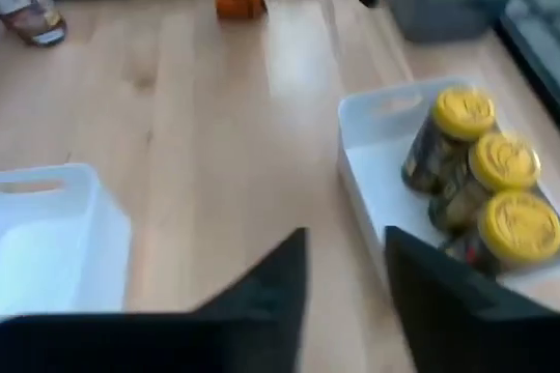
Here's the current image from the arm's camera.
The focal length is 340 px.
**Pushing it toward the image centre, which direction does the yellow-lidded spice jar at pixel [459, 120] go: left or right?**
Left

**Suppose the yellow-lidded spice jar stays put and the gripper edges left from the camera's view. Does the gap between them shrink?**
No

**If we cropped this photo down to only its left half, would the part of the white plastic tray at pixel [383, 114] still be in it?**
No

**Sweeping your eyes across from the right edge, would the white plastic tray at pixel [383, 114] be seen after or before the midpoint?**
Before

